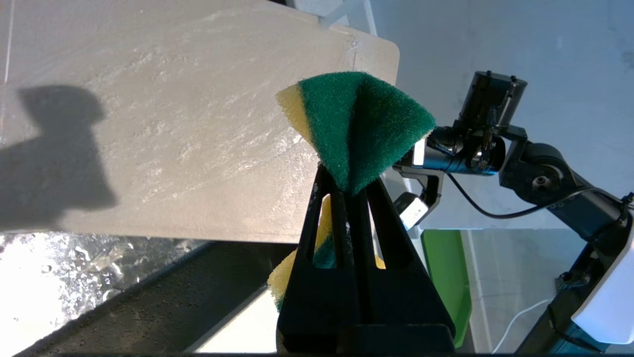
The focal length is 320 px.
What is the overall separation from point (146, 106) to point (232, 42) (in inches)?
4.64

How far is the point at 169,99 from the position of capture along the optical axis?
32.7 cm

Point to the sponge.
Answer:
(356,123)

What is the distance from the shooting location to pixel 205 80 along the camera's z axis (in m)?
0.345

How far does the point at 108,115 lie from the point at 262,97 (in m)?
0.156

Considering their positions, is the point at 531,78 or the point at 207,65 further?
the point at 531,78

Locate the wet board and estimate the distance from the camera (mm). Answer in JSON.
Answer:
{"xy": [188, 123], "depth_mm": 336}

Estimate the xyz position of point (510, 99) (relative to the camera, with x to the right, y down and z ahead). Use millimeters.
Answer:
(227, -97, 374)

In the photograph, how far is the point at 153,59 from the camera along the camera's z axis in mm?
321

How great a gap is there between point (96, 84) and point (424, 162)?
35.0 cm

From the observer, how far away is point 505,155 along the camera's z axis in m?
0.388

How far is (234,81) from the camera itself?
361 mm

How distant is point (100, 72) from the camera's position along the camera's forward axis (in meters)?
0.298

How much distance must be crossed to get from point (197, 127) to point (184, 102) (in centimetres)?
2.8

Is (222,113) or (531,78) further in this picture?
(531,78)

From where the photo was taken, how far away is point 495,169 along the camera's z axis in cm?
39.5

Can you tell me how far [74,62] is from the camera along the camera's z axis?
287mm

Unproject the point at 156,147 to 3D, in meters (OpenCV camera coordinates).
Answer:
(-0.159, -0.035, 0.320)
